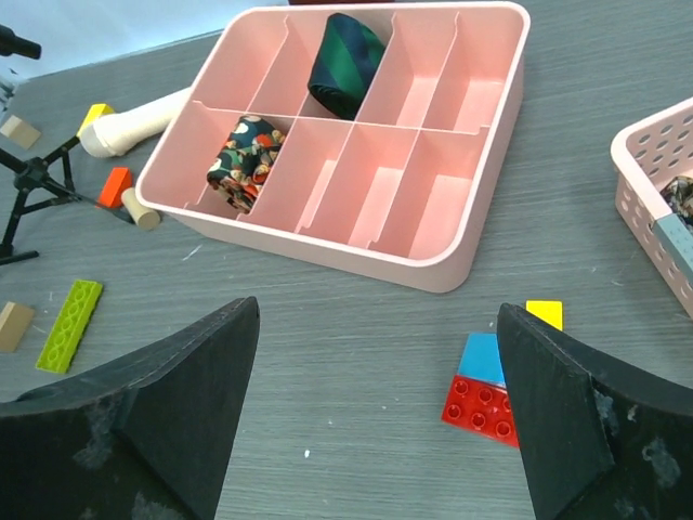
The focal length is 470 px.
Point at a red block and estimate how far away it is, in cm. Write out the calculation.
Location: (478, 408)
Edge pixels: (478, 434), (495, 386)
Size in pixels = sqrt((495 - 478)^2 + (434 - 386)^2) = 51 px
True size: about 3.2 cm
Distance from the camera = focal length * true size / size in pixels = 470 * 3.2 / 51 = 29.5 cm
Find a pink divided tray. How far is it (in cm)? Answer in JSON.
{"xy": [373, 205], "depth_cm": 43.1}
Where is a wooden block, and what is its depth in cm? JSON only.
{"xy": [15, 316], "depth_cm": 49.9}
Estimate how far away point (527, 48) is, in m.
0.458
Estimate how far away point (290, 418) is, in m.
0.377
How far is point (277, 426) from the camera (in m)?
0.378
